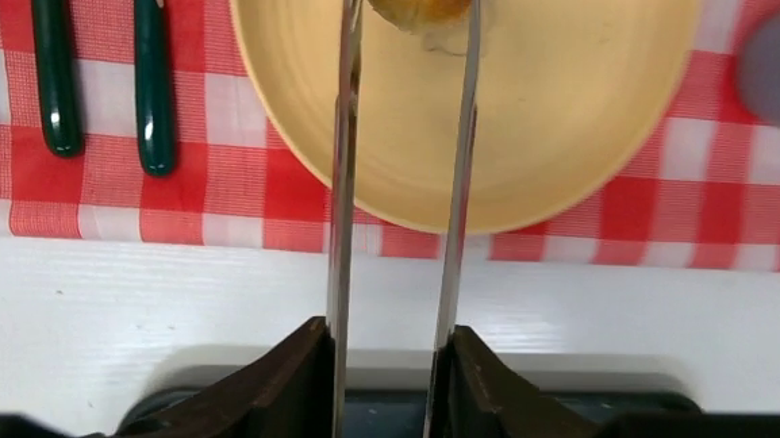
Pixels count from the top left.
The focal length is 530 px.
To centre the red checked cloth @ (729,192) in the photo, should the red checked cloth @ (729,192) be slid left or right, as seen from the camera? left
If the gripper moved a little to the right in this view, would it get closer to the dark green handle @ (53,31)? no
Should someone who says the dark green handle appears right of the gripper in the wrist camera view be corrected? yes
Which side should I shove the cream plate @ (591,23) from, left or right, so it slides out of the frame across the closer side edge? left
